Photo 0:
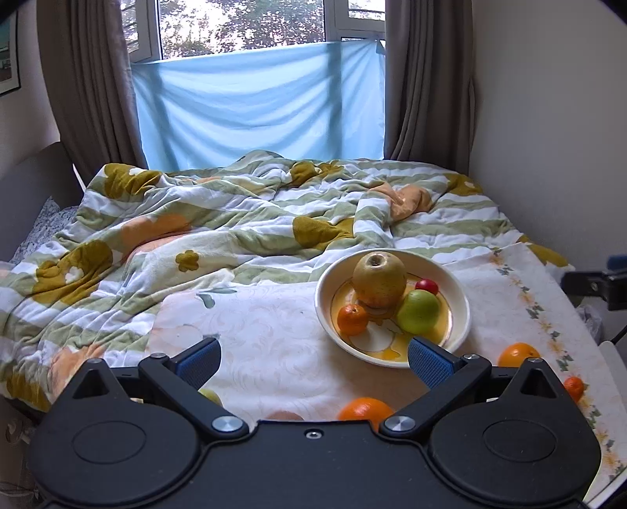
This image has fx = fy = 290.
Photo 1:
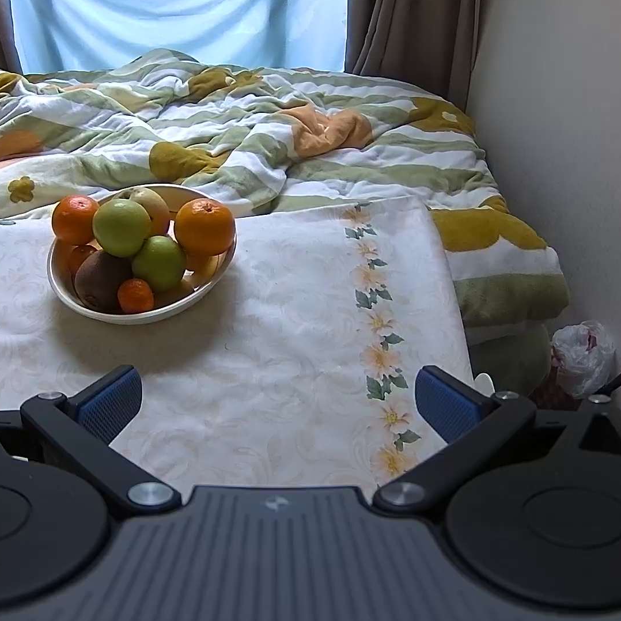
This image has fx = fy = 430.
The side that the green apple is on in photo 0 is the right.
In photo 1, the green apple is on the left.
